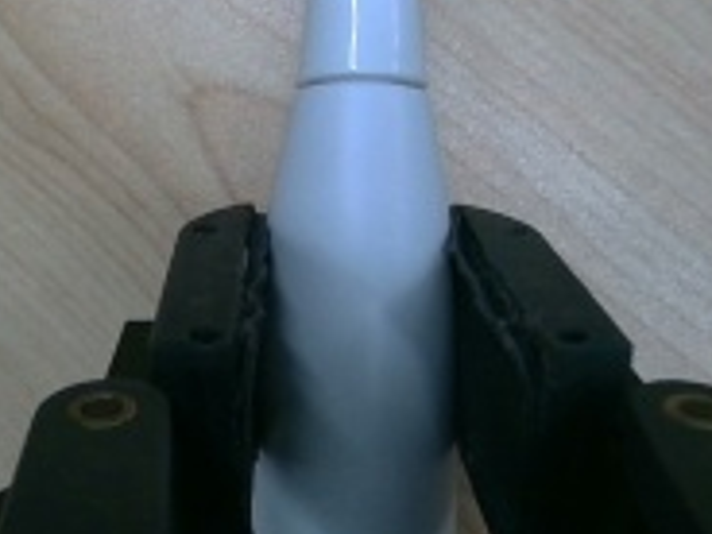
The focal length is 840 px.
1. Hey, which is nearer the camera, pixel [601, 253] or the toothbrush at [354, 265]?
Closer: the toothbrush at [354, 265]
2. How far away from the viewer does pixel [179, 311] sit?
Maybe 7.4 cm.
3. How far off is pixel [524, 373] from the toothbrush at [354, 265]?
Estimated: 2.0 cm.
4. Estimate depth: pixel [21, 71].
11.5 cm or so.
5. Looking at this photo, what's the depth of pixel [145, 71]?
Maybe 11.4 cm.
